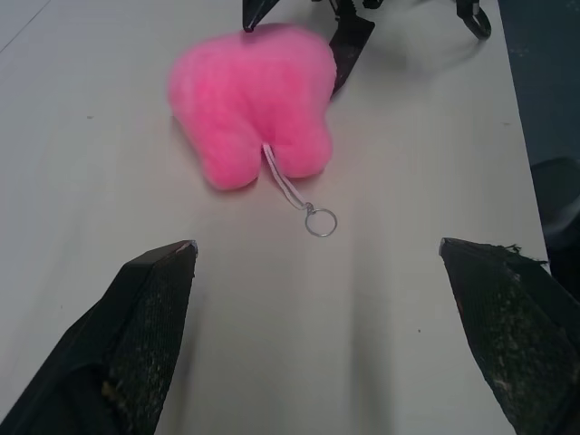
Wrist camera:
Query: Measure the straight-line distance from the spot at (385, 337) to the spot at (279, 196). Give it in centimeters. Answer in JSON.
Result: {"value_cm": 9.7}
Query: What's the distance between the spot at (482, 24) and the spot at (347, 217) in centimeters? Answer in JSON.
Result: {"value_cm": 21.0}
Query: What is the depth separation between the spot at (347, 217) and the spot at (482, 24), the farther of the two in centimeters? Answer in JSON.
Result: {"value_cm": 7.8}
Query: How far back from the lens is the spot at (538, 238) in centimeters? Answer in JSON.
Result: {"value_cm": 19.9}
